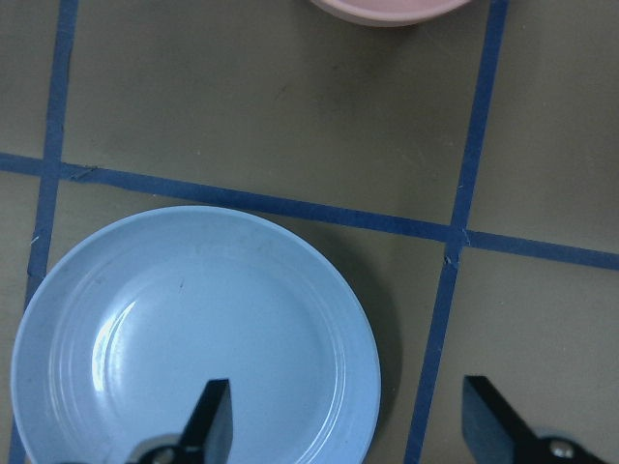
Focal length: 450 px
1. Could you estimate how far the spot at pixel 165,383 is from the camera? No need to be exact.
~26 cm
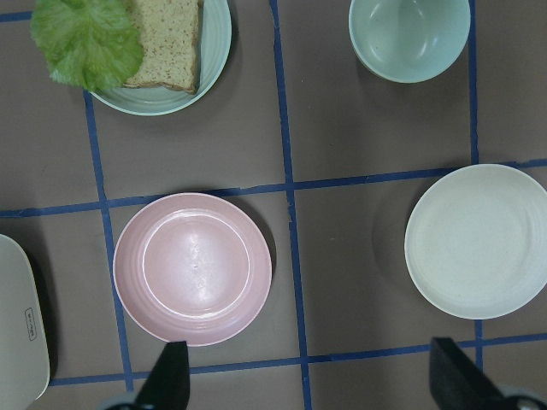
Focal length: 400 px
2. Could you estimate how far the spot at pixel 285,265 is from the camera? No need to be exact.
~53 cm
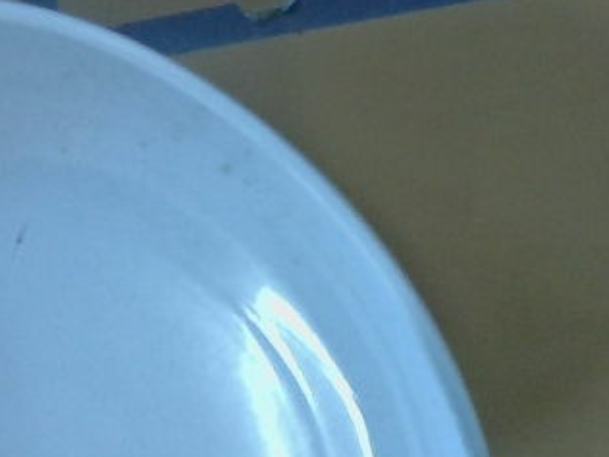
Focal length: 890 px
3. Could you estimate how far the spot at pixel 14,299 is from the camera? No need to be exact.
~22 cm
